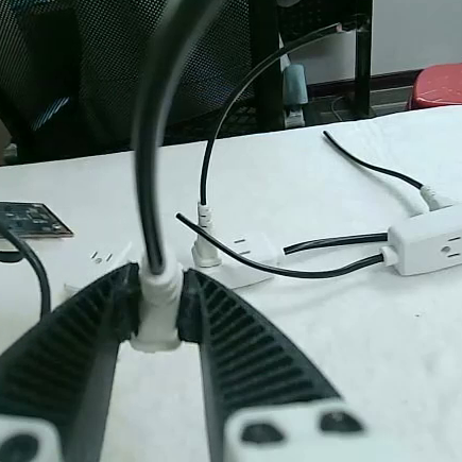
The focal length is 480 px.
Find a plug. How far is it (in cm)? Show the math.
Position in the image: (155, 322)
Opposite edges: (139, 303), (178, 305)
Span in the image = √((178 − 139)² + (305 − 303)²) = 39 px
Real span ≈ 1.0 cm
Distance from the camera = focal length × real span ÷ span in the image = 480 × 1.0 ÷ 39 = 12.3 cm
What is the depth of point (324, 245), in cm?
31.3
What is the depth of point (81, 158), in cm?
48.9
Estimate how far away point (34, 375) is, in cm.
8.9
